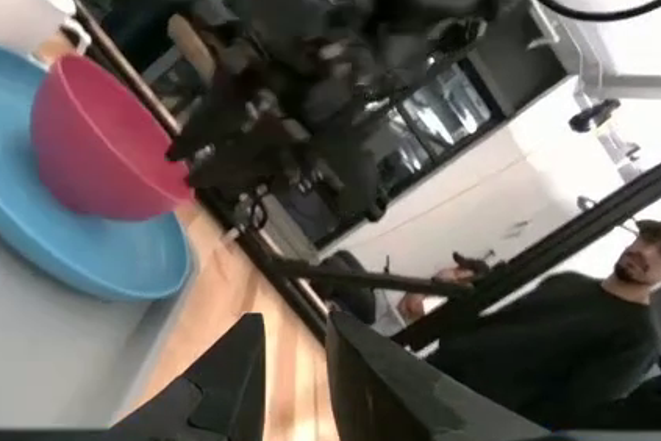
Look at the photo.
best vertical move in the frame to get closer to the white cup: up
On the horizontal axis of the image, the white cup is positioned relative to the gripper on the left.
